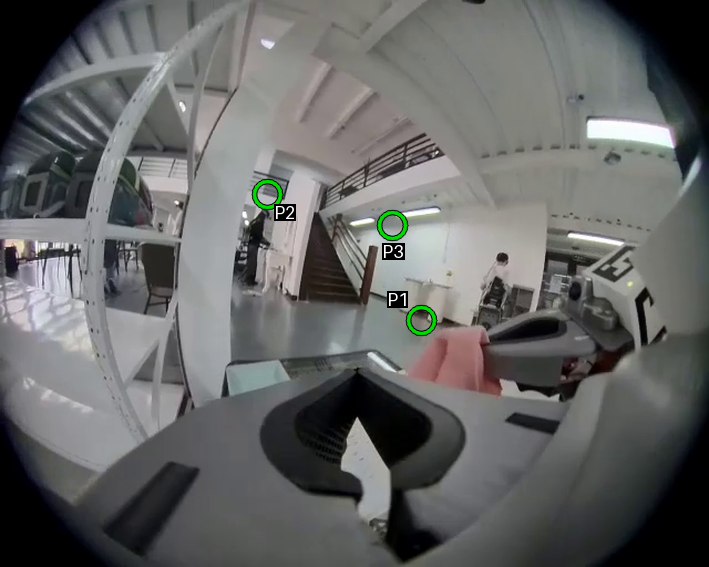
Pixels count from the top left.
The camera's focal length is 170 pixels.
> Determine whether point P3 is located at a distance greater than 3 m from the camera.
yep
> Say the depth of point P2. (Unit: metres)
roughly 4.94 m
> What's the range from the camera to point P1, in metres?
roughly 3.00 m
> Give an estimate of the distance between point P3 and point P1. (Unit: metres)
roughly 2.71 m
